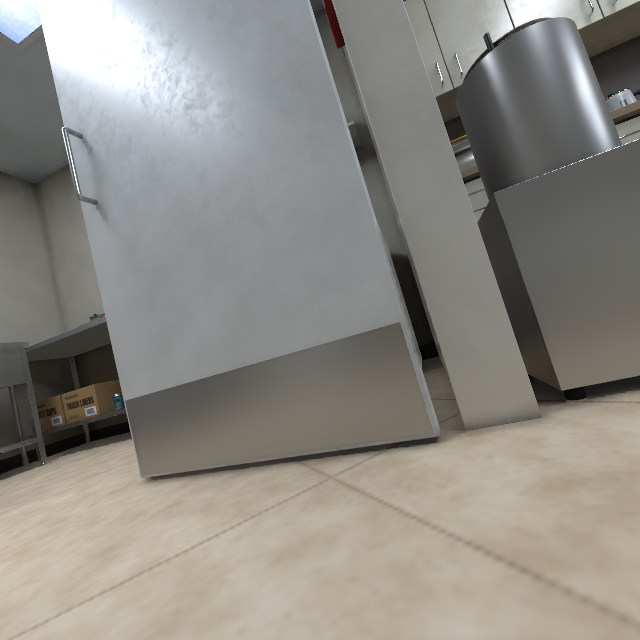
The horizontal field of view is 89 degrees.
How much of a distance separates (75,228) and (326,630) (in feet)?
13.24

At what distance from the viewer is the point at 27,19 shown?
2.05m

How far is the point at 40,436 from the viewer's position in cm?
232.8

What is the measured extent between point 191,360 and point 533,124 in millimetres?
1082

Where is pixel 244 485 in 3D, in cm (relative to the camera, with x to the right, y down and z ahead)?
(-17.7, 38.9, 76.2)

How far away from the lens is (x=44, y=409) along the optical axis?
2.63 m

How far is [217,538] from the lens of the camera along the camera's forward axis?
1.787 feet

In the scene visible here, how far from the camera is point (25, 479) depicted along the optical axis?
185.1 centimetres

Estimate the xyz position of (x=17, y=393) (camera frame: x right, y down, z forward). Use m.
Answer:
(-2.587, 0.629, 2.774)

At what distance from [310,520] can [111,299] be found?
3.218ft

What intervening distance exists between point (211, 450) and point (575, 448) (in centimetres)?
85.2

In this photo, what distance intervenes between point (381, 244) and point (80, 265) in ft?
11.75

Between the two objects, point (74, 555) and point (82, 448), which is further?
point (82, 448)

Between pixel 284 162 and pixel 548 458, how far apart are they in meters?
0.82

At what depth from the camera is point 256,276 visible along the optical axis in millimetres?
864

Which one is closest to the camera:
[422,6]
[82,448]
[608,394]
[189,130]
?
[608,394]

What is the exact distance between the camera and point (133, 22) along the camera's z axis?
3.355 ft

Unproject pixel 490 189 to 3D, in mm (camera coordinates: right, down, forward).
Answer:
(476, -364, 905)

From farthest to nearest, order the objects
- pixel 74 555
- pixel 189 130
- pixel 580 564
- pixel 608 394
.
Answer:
pixel 189 130, pixel 608 394, pixel 74 555, pixel 580 564

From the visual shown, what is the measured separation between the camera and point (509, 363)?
2.259 ft

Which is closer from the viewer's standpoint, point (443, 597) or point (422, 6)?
point (443, 597)

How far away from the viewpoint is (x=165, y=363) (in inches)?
39.55

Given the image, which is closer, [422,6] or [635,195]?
[635,195]
